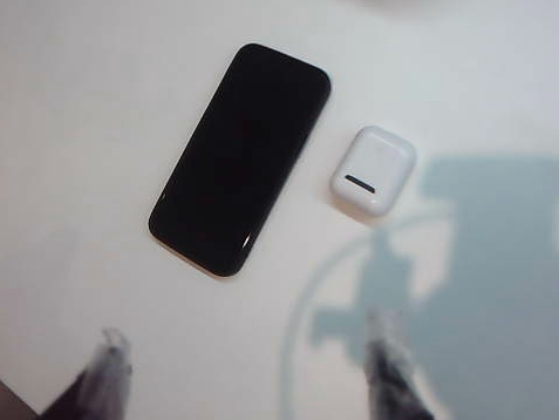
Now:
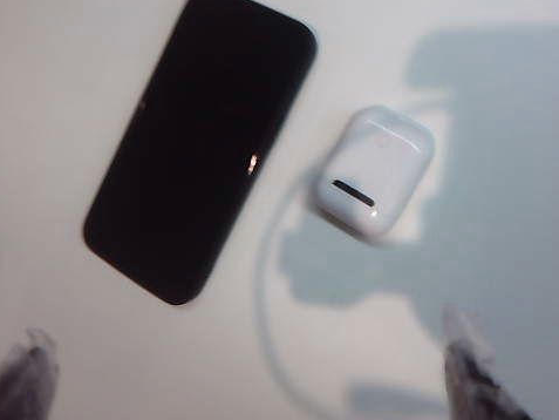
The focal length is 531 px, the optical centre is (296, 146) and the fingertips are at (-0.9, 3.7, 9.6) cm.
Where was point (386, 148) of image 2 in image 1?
[383, 153]
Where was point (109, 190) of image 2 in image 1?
[174, 189]
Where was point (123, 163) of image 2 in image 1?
[187, 167]
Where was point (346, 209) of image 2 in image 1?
[354, 195]
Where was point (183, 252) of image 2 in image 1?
[231, 234]
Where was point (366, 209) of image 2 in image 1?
[369, 195]
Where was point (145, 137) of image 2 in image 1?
[204, 148]
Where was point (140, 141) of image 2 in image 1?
[199, 151]
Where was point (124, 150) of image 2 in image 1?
[188, 158]
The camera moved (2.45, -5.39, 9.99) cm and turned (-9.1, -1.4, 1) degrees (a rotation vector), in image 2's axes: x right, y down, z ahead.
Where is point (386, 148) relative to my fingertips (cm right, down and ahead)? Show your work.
Match in image 1: (383, 153)
Lens distortion: small
Without the rotation = (383, 153) rotated by (9.1, 1.4, -1) degrees = (397, 66)
Parallax in y = 66 - 148 = -82 px
Pixels from centre = 66 - 146 = -80 px
Depth = (focal length · move down - pixels from centre · move ahead) / parallax = (531 · (-5.39) - (-80) · 9.99) / (-82) = (-2862.09 - (-799.2)) / (-82) = -2062.89 / (-82) = 25.2 cm
Right of the camera = (x - centre x) · depth / focal length = (386 - 296) · 25.2 / 531 = 4.3 cm
Down from the camera = (y - centre y) · depth / focal length = (148 - 146) · 25.2 / 531 = 0.1 cm
Offset = (right, down, depth) - fingertips = (4.3, 0.1, 25.2) - (-0.9, 3.7, 9.6) = (5.2, -3.6, 15.6) cm
Between the fingers? no
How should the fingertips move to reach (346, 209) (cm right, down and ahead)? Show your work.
Match in image 1: (354, 195)
Lens distortion: small
Without the rotation = (354, 195) rotated by (9.1, 1.4, -1) degrees = (367, 109)
Parallax in y = 109 - 209 = -100 px
Pixels from centre = 109 - 146 = -37 px
Depth = (focal length · move down - pixels from centre · move ahead) / parallax = (531 · (-5.39) - (-37) · 9.99) / (-100) = (-2862.09 - (-369.63)) / (-100) = -2492.46 / (-100) = 24.9 cm
Right of the camera = (x - centre x) · depth / focal length = (346 - 296) · 24.9 / 531 = 2.3 cm
Down from the camera = (y - centre y) · depth / focal length = (209 - 146) · 24.9 / 531 = 3.0 cm
Offset = (right, down, depth) - fingertips = (2.3, 3.0, 24.9) - (-0.9, 3.7, 9.6) = (3.2, -0.7, 15.3) cm
Between the fingers? no
